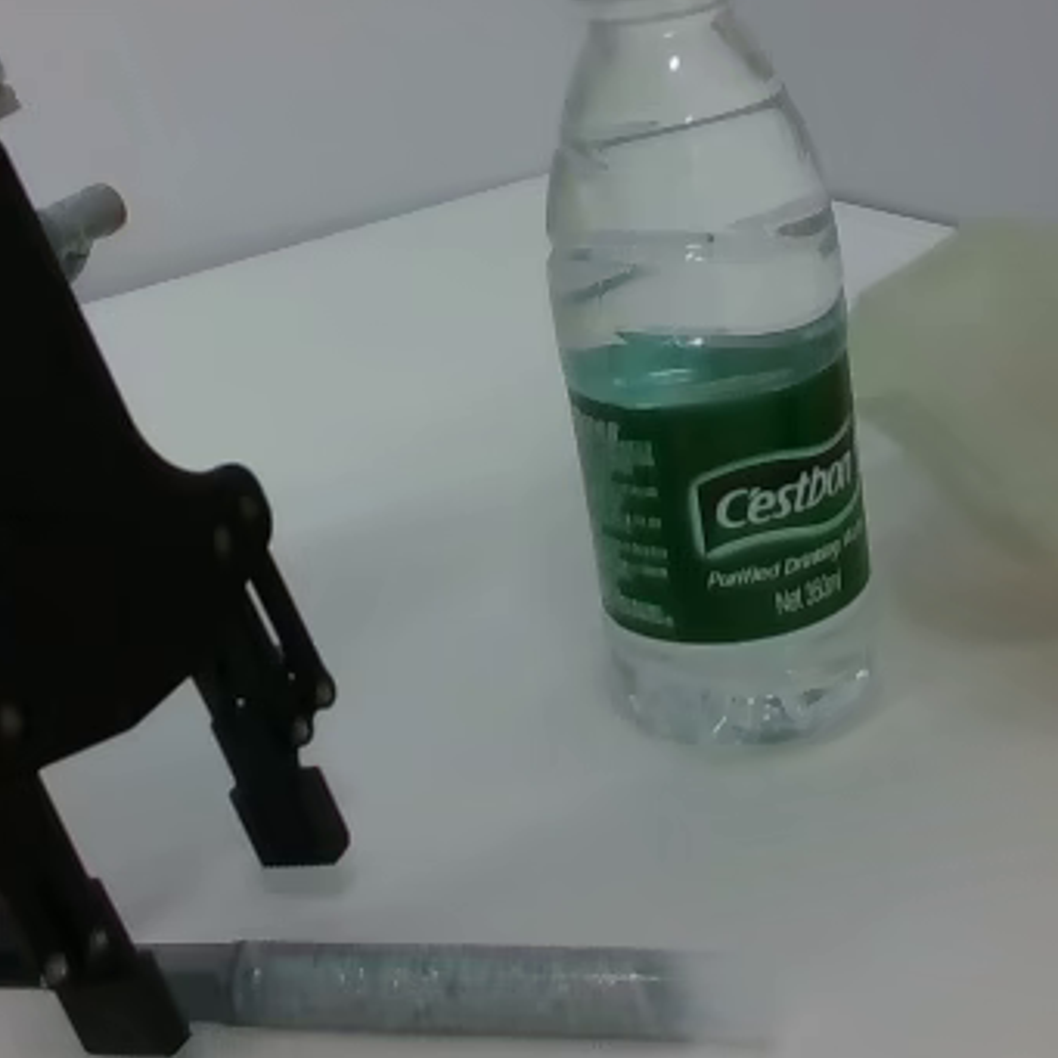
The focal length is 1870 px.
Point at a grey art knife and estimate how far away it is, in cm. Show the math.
Location: (448, 994)
Edges: (458, 1033), (460, 946)
Apparent size = sqrt((460 - 458)^2 + (1033 - 946)^2) = 87 px
Physical size: about 1.6 cm
Distance from the camera = focal length * physical size / apparent size = 1870 * 1.6 / 87 = 34.4 cm
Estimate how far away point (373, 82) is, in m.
0.894
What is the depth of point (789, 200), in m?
0.370
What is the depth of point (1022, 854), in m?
0.365
